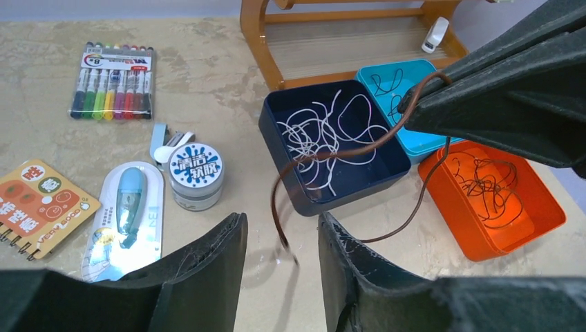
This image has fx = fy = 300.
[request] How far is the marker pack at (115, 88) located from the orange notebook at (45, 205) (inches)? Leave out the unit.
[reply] 7
